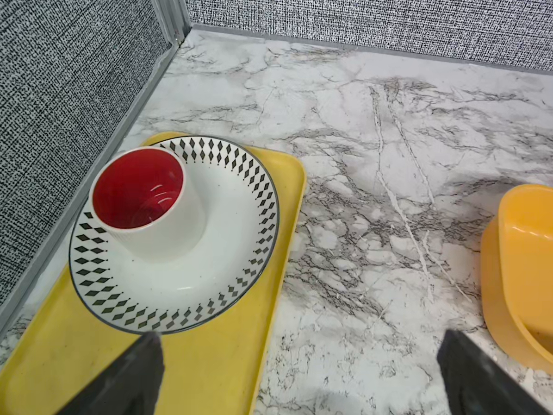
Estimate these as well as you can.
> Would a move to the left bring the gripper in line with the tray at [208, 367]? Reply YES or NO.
YES
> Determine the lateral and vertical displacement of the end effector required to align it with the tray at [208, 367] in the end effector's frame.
7.8 cm to the left, then 18.1 cm down
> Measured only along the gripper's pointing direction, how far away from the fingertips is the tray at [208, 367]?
10.7 cm
